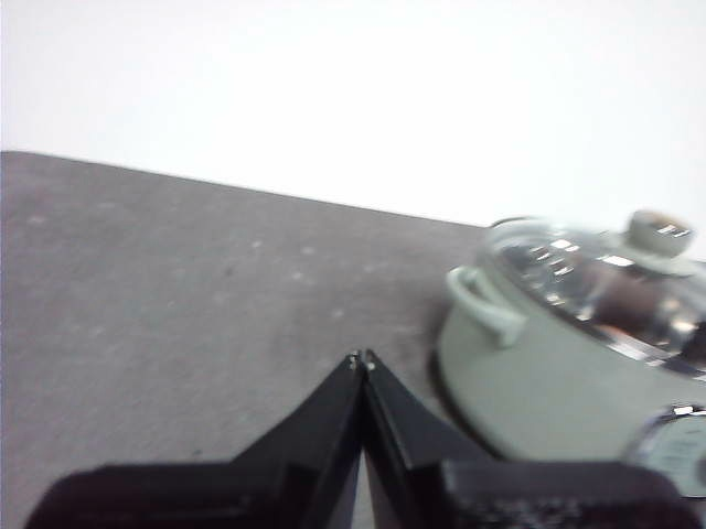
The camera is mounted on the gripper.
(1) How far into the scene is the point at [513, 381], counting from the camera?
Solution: 36.6 centimetres
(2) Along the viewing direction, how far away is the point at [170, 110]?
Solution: 72.4 centimetres
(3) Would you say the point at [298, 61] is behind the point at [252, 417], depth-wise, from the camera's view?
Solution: yes
